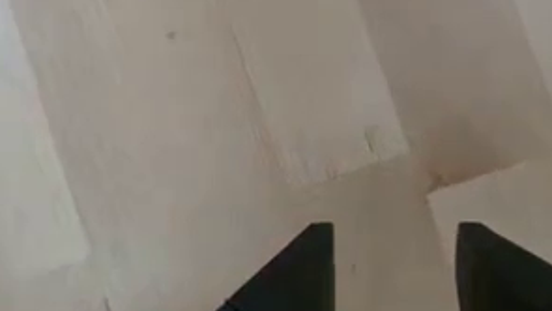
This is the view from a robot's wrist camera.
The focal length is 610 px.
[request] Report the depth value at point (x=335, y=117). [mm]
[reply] 207 millimetres
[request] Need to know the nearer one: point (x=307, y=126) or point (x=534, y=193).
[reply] point (x=534, y=193)
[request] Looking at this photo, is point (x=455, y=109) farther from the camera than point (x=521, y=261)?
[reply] yep
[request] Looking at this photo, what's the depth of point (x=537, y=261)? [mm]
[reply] 83 millimetres
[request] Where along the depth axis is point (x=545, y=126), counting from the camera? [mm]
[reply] 177 millimetres
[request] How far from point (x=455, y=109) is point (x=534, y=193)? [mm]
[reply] 36 millimetres
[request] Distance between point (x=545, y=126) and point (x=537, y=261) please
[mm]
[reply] 107 millimetres
